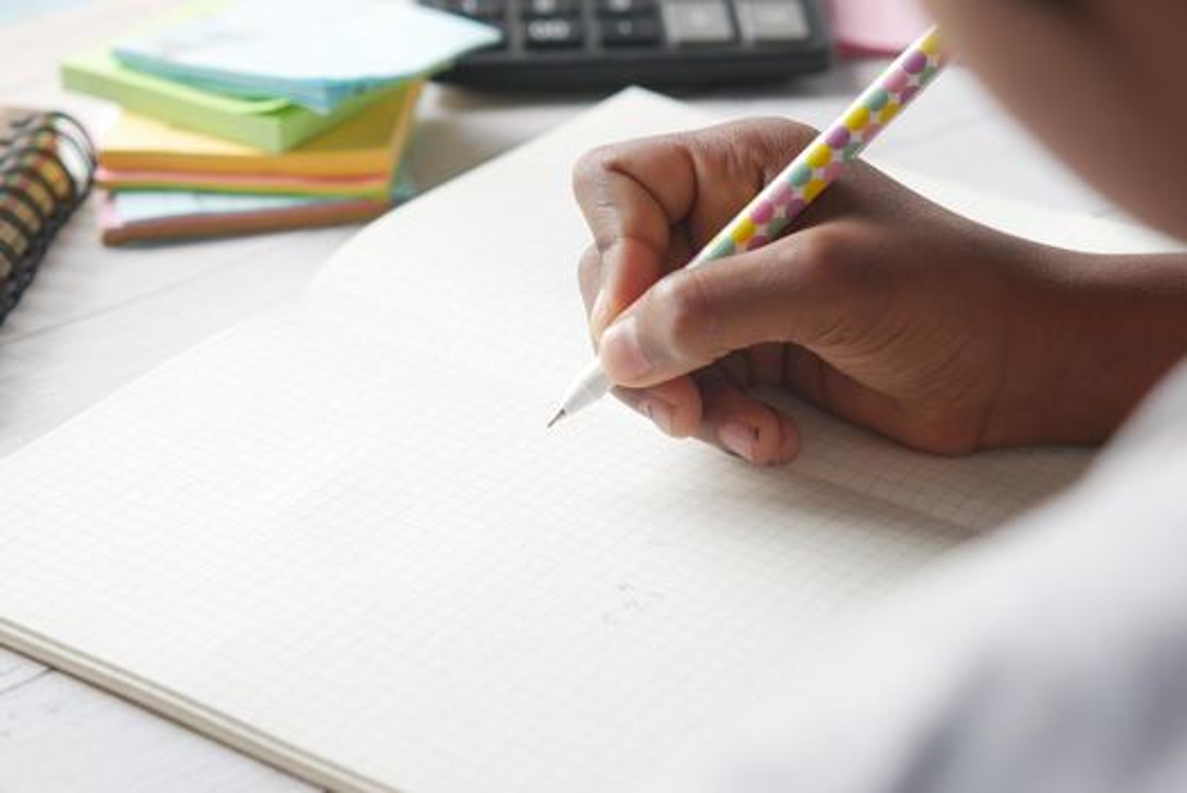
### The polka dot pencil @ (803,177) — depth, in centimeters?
Around 60.4 centimeters

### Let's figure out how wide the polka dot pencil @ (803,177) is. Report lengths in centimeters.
Around 0.8 centimeters

